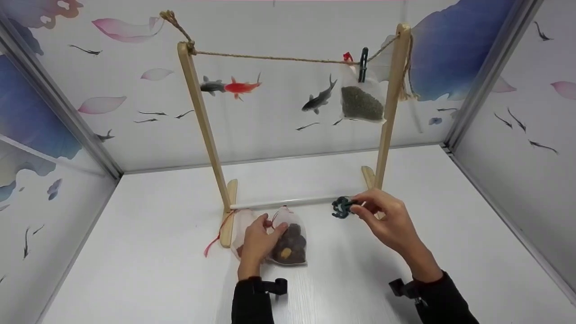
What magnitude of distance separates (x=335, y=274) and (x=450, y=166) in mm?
520

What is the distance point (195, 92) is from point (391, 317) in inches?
22.44

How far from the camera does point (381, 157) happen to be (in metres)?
0.568

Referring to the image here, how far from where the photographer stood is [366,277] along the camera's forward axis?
0.540 metres

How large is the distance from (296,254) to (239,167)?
378 millimetres

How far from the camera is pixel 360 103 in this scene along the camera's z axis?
1.441ft

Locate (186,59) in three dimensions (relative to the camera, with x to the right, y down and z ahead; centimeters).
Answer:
(-14.5, -15.2, 35.6)

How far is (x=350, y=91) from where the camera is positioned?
0.441 m

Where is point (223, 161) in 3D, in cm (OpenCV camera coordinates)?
(-21.5, -0.2, 85.8)

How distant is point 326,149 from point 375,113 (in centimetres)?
41.7

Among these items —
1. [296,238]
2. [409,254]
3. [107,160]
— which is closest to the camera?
[409,254]

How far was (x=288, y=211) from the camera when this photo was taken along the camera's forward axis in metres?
0.638

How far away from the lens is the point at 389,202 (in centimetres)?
41.7

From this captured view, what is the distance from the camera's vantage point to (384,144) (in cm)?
53.1

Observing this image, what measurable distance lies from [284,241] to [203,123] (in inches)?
13.17

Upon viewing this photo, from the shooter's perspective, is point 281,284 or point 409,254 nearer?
point 409,254

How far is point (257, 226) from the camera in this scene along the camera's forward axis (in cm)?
57.1

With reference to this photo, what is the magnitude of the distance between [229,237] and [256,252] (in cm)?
14.1

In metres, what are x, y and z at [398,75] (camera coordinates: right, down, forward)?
(0.199, -0.148, 0.412)

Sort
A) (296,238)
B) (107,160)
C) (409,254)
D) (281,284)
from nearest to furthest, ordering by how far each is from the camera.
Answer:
1. (409,254)
2. (281,284)
3. (296,238)
4. (107,160)

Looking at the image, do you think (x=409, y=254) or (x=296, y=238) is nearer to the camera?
(x=409, y=254)

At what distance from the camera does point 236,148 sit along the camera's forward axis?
0.834 meters
